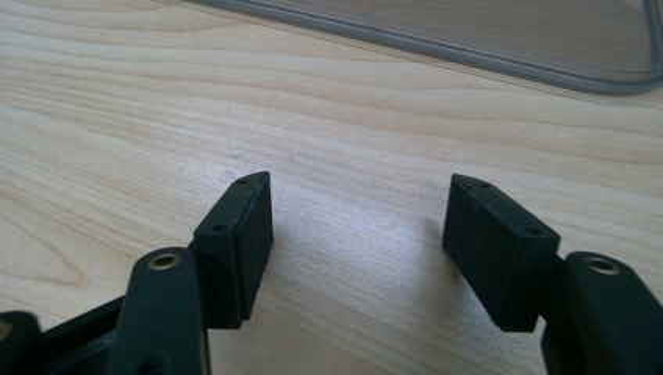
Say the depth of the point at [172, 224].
0.115 m
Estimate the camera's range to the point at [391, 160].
0.129 m
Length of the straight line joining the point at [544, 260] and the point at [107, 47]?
0.187 m
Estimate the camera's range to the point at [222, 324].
0.070 m
